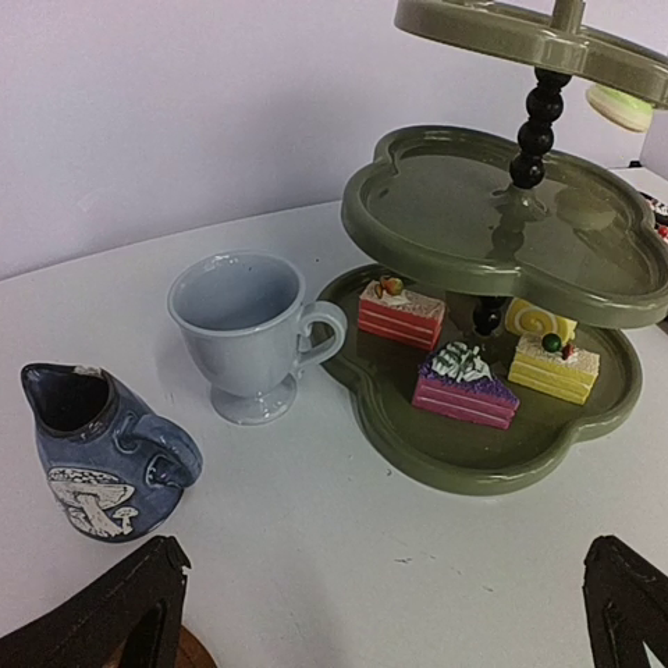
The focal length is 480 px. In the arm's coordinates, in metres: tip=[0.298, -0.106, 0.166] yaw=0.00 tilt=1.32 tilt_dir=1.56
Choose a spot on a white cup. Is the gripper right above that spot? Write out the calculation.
White cup: at (241, 334)
Going straight down, the gripper lands: below the picture
Offset right in the picture ≈ -0.075 m
Offset up in the picture ≈ 0.153 m
Picture right, in the arm's axes = (cos(yaw), sin(yaw)) = (cos(0.00), sin(0.00)) = (1.000, 0.000)
Picture up, in the arm's axes = (-sin(yaw), cos(yaw)) = (0.000, 1.000)
Move = offset right · picture right + offset up · picture up = -0.075 · (1.000, 0.000) + 0.153 · (0.000, 1.000) = (-0.075, 0.153) m
New position = tip + move = (0.298, -0.106) + (-0.075, 0.153) = (0.223, 0.047) m
Distance to move = √((-0.075)² + 0.153²) = 0.170 m
Lined up (within 0.02 m)? 0.170 ≥ 0.02, so no
